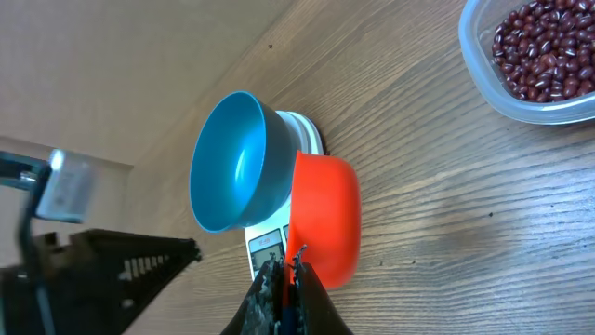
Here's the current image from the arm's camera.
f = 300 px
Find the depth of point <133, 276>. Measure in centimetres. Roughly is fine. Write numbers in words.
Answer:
Twenty-two centimetres
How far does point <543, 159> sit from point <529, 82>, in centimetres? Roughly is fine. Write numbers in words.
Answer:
Six centimetres
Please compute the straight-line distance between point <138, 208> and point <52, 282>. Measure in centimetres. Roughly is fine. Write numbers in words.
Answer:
Seventy-six centimetres
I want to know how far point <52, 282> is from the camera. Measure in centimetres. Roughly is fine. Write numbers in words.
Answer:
Sixteen centimetres
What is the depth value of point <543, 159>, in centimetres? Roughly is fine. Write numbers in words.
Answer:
Twenty-two centimetres
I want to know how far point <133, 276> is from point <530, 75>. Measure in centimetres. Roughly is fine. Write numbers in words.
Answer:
Thirty-one centimetres
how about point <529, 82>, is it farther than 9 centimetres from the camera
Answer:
Yes
